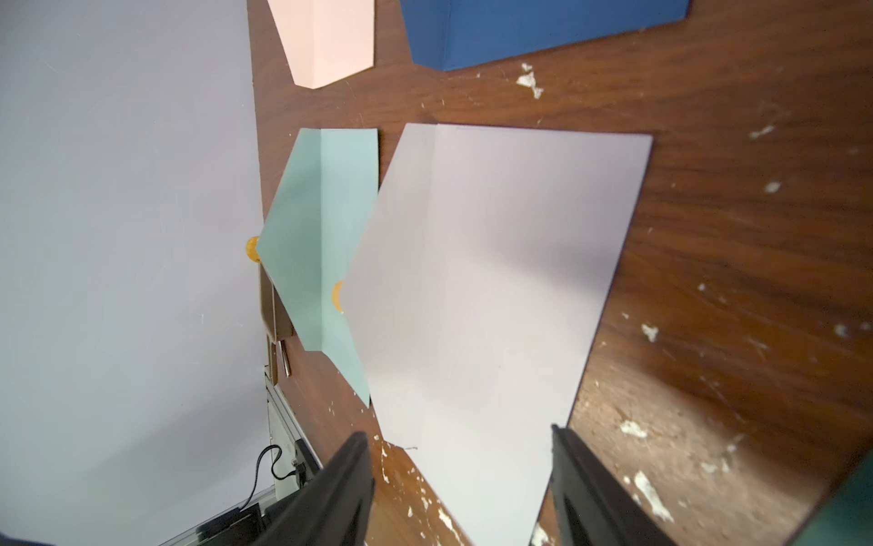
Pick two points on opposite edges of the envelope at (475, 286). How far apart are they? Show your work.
Physical size ≈ 22.3 cm
Edges: (419, 469), (525, 128)
Size in the image = sqrt((525 - 419)^2 + (469 - 128)^2) = 357 px
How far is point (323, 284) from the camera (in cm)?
33.3
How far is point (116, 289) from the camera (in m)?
0.45
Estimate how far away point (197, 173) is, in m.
0.48
